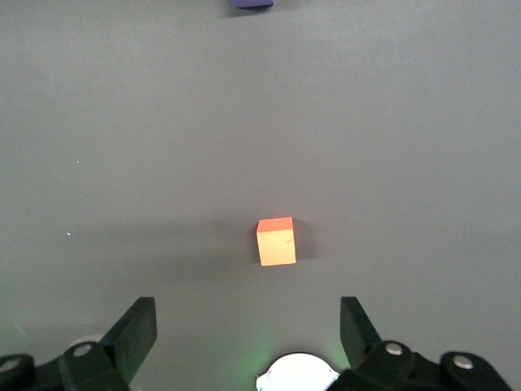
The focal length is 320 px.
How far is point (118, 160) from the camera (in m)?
0.570
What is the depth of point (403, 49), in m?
0.489
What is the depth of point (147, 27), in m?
0.506
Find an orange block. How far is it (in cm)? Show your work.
Position in the image: (275, 238)
Edges: (273, 219), (277, 264)
Apparent size = sqrt((277 - 273)^2 + (264 - 219)^2) = 45 px
Physical size ≈ 7.9 cm
Depth = focal length * physical size / apparent size = 320 * 7.9 / 45 = 56.2 cm
